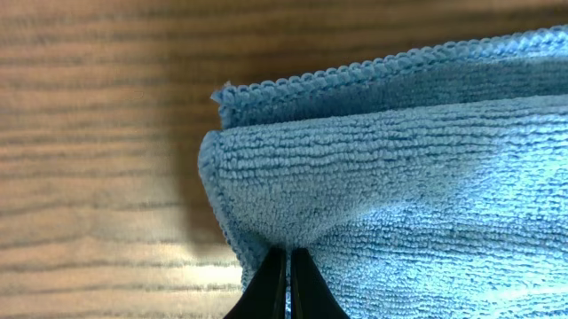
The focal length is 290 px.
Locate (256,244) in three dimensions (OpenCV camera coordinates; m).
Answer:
(-0.009, 0.025, 0.086)

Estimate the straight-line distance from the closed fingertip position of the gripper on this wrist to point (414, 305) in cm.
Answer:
4.9

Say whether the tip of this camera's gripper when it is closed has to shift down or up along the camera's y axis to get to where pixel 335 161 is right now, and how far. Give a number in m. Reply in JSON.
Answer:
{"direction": "up", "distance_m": 0.033}

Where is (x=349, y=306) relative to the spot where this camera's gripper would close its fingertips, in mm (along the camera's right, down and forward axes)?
(23, 16, 3)

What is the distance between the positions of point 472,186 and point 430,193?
0.47 inches

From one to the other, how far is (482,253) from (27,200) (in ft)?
0.47

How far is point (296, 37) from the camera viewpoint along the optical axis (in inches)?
3.02

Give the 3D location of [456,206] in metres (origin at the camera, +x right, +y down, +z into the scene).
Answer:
(0.051, 0.014, 0.085)

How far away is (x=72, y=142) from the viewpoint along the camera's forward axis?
0.08 meters

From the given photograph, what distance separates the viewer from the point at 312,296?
0.203 ft

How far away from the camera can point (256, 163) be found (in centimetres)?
7.6

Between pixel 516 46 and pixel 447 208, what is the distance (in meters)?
0.05

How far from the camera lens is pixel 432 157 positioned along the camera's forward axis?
77 millimetres

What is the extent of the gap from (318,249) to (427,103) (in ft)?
0.18

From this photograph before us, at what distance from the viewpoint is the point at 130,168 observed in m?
0.09

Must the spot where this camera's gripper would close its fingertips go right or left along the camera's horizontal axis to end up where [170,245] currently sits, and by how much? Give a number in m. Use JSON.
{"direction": "left", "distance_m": 0.037}

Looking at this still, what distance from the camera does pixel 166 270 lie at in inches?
3.90

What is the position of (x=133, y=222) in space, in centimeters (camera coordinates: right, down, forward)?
(-4.9, 2.0, 9.2)

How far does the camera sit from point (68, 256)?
3.75 inches

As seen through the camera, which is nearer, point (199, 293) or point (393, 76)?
point (393, 76)

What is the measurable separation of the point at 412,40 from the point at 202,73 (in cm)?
5.8

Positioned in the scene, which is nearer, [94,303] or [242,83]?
[242,83]

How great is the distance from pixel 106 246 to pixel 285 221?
62mm

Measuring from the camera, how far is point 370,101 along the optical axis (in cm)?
8.0
